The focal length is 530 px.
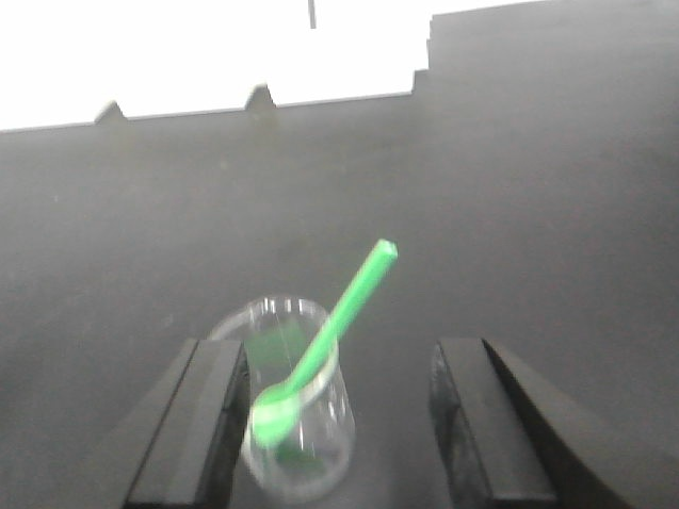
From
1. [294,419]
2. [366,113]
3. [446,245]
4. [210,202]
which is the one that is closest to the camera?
[294,419]

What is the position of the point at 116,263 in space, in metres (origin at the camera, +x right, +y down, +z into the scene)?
(-0.146, 0.006, 0.350)

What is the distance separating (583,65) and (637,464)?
1.530 feet

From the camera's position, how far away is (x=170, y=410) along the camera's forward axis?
0.090 metres

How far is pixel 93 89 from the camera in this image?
526 millimetres

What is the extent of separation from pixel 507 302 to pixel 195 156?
29.4 cm

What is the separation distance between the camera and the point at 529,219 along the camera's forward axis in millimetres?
314

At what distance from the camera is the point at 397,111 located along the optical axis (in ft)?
1.470

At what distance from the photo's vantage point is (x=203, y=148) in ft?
1.497

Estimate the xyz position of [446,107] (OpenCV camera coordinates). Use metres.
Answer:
(0.089, -0.124, 0.440)

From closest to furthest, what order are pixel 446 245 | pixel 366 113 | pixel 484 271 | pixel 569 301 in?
pixel 569 301
pixel 484 271
pixel 446 245
pixel 366 113

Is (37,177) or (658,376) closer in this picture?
(658,376)

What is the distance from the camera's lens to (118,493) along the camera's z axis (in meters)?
0.071

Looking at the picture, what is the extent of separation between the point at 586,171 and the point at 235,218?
0.234 meters

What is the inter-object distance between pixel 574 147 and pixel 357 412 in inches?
9.72

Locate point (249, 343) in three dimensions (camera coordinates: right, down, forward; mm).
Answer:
(-34, 34, 202)

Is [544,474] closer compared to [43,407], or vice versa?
[544,474]

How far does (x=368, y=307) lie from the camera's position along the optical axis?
0.281 metres

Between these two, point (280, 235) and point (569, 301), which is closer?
point (569, 301)

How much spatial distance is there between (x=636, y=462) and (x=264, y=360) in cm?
14.8

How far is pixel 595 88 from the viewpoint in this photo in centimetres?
42.3

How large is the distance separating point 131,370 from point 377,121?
10.77 inches

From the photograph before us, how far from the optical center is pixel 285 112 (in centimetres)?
48.2
